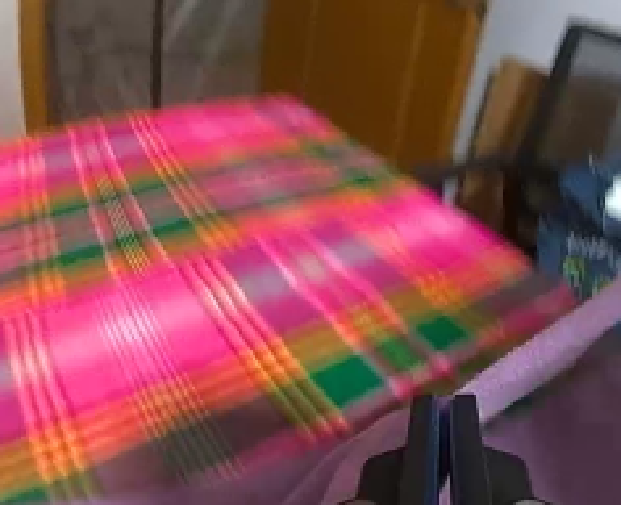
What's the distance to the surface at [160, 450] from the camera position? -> 24.3 cm
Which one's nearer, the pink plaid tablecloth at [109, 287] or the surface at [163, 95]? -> the pink plaid tablecloth at [109, 287]
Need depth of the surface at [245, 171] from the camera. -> 49.1 cm
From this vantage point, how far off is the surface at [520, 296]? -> 35.6 cm
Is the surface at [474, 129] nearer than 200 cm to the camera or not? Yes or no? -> yes
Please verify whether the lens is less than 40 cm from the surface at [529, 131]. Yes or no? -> no
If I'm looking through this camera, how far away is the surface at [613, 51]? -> 71.6 cm
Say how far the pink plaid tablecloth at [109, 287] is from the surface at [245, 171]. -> 19.5 cm
